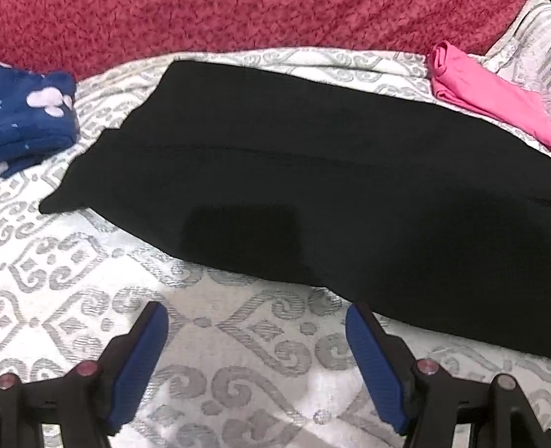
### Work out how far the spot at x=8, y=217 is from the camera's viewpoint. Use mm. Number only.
242

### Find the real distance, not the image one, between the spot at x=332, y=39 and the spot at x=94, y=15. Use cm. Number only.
39.2

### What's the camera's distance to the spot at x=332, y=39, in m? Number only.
0.438

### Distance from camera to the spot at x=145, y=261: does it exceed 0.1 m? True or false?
True.

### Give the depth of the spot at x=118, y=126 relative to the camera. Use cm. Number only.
34.0

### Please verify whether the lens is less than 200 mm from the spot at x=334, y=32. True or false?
False.

